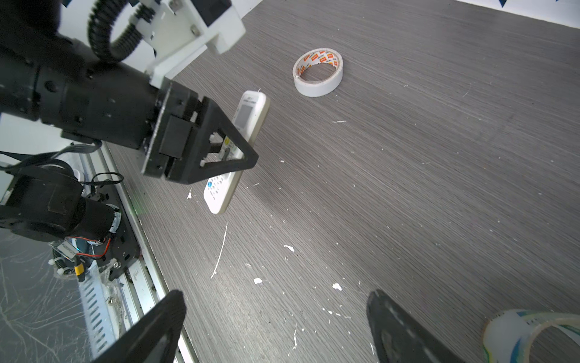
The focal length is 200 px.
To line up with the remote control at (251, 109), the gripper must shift left.
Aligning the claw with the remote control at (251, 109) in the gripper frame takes 2.4cm left and 5.6cm up.
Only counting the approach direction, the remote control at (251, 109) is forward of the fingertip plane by 15.9cm.
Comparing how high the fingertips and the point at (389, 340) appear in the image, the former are higher.
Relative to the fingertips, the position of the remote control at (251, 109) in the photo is higher.
